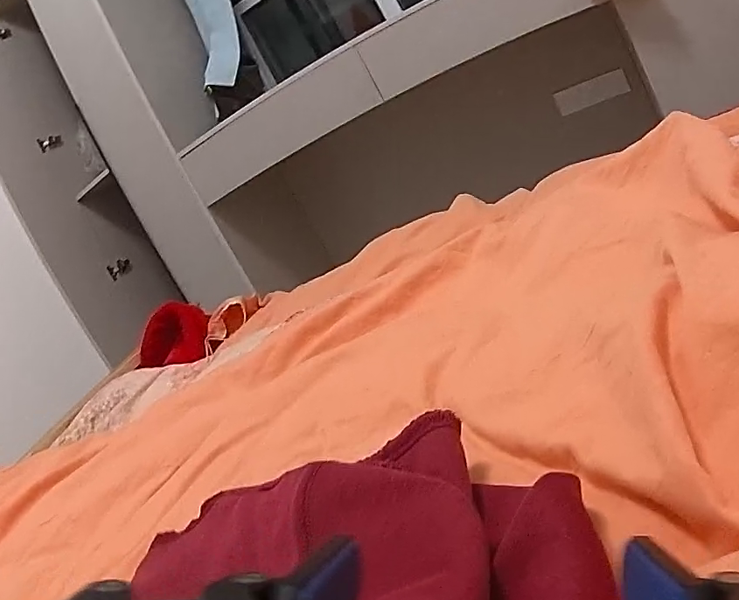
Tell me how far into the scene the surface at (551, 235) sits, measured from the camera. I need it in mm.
The depth is 510 mm.
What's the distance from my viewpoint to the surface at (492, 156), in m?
2.173 m from the camera.
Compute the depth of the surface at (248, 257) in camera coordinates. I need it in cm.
Maybe 209.6 cm.
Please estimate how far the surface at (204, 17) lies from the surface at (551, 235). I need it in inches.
Best guess: 80.1 in.
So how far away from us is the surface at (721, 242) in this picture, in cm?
The surface at (721, 242) sits about 30.2 cm away.
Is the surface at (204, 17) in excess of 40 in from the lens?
yep
